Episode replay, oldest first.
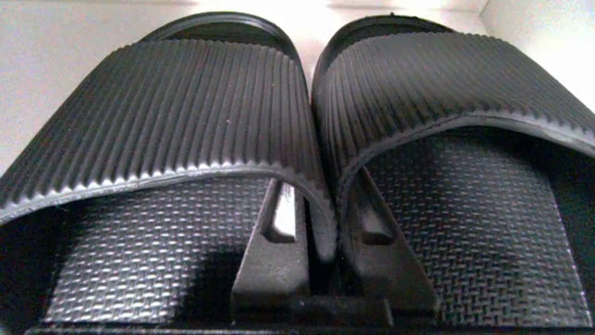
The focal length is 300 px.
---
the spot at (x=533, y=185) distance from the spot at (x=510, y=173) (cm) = 1
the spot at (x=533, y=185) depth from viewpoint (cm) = 16
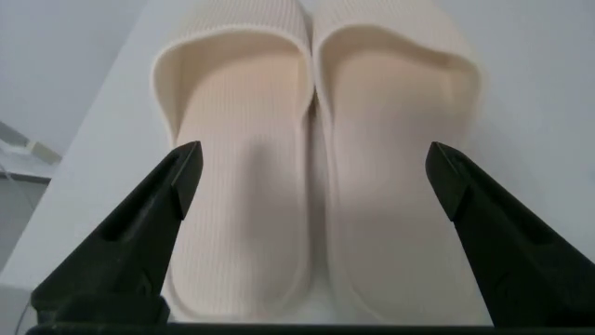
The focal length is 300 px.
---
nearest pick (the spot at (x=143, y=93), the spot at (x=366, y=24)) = spot at (x=366, y=24)
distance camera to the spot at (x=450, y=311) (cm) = 15
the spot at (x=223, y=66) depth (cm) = 21
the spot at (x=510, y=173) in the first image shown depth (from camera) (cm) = 16
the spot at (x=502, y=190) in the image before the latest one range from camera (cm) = 16
